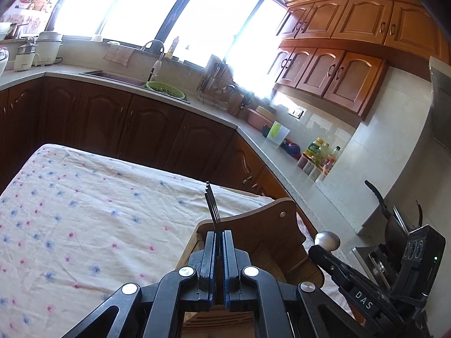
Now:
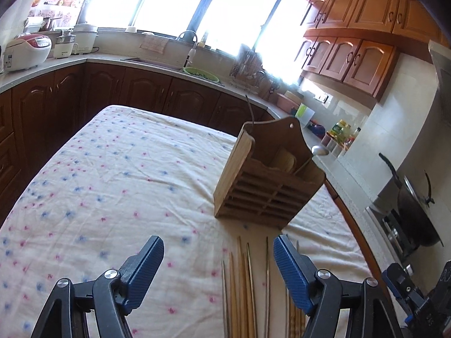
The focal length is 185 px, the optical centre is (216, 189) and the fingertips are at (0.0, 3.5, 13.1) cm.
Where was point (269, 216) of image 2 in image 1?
[244, 323]
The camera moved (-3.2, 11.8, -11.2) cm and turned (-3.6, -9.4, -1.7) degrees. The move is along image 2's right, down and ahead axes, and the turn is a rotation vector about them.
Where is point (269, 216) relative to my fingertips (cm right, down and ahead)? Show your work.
In image 1: (244, 323)
Lens distortion: too large to triangulate
Estimated depth ~ 30.5 cm
Right of the camera ~ 9.1 cm
Down from the camera ~ 4.6 cm
Offset = (right, down, depth) - fingertips = (9.1, 4.6, 30.5) - (0.0, 3.5, 13.1) = (9.1, 1.1, 17.4) cm
Would closing now pinch that exact spot? no
